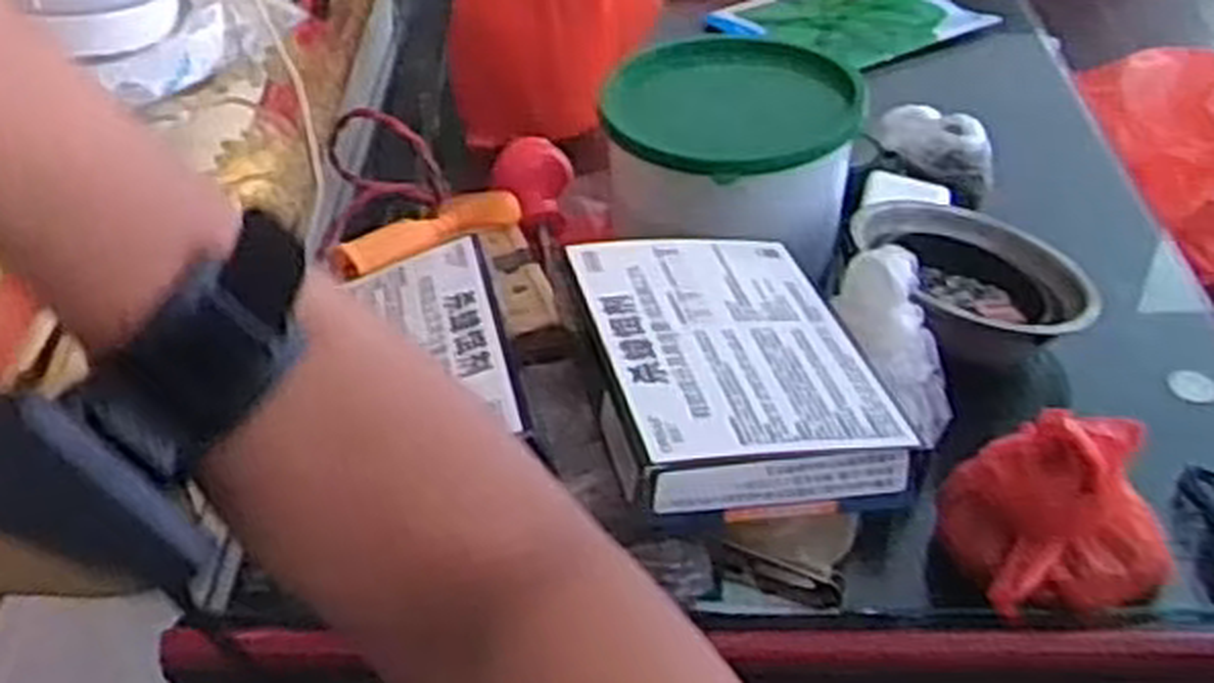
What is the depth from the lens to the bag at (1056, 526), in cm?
53.2
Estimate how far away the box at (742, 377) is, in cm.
54.9
